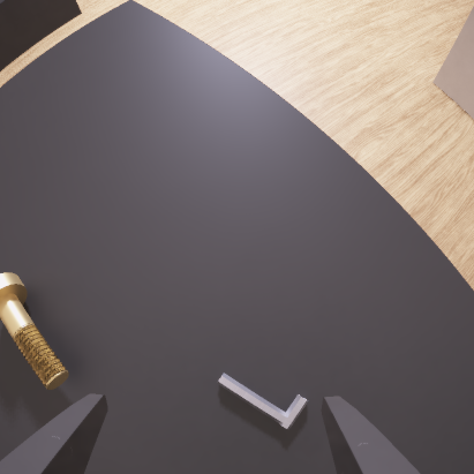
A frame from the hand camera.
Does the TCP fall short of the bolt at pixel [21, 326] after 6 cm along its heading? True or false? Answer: true
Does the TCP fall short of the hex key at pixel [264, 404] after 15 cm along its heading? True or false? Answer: false
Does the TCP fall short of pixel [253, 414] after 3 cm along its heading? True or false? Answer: true
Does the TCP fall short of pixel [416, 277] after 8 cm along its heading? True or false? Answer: true
